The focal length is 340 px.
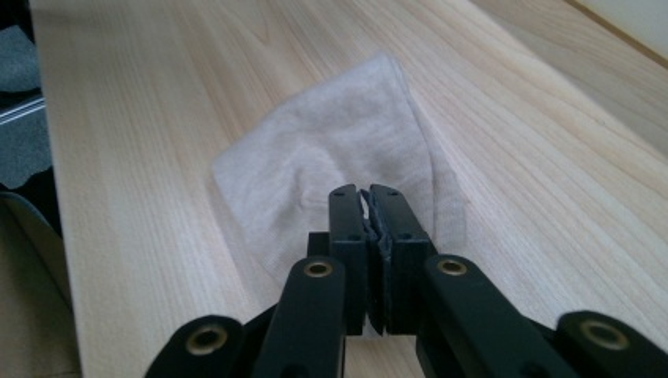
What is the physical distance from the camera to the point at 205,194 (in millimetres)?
154

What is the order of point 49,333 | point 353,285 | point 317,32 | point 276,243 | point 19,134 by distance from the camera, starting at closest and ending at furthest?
point 353,285
point 276,243
point 49,333
point 317,32
point 19,134

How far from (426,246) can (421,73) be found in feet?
0.441

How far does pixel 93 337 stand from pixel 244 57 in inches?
5.92

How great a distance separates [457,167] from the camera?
0.149 m

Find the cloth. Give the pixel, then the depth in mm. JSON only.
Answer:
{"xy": [331, 158], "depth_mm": 119}

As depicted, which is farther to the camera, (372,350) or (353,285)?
(372,350)

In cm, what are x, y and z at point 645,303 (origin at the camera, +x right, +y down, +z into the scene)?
(10.9, 4.0, 11.9)

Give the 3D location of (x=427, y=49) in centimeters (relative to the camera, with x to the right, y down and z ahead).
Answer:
(5.0, -7.4, 18.2)

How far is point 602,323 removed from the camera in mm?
53

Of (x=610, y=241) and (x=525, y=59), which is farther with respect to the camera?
(x=525, y=59)

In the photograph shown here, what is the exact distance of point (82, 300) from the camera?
13.6 cm

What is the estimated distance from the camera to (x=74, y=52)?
207 millimetres

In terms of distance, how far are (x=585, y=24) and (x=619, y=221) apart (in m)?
0.114

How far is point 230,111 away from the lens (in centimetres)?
17.5

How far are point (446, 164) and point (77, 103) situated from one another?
0.648 feet

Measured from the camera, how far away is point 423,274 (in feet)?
0.203

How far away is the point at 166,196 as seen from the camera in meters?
0.155
